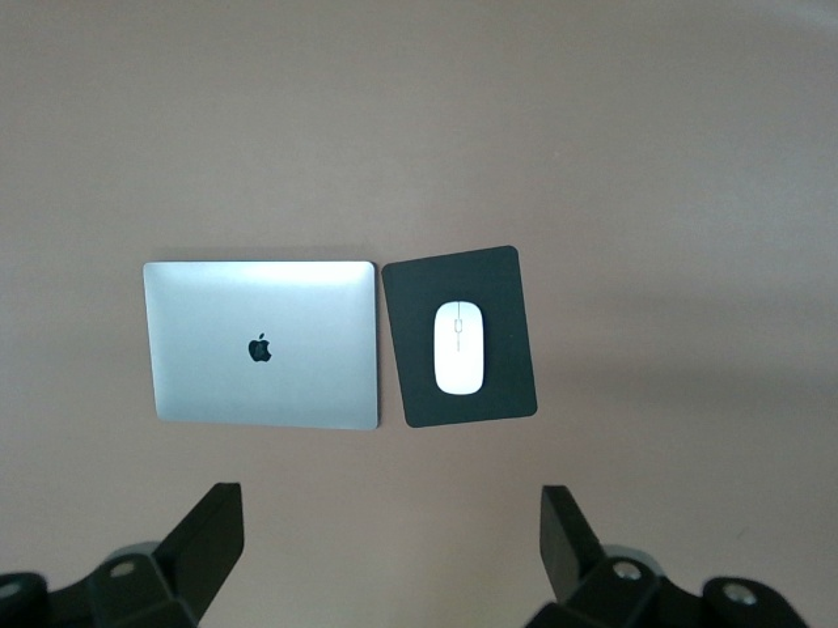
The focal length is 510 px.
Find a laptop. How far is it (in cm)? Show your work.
Position in the image: (259, 343)
Edges: (261, 262), (261, 424)
Size in pixels = 424 - 262 = 162 px
True size ≈ 21.0 cm
Depth = focal length · true size / size in pixels = 510 · 21.0 / 162 = 66.1 cm
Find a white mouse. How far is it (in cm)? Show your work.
Position in the image: (458, 323)
Edges: (458, 301), (458, 394)
Size in pixels = 394 - 301 = 93 px
True size ≈ 11.1 cm
Depth = focal length · true size / size in pixels = 510 · 11.1 / 93 = 60.9 cm
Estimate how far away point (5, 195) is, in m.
0.67
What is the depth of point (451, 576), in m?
0.67
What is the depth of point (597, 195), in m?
0.58
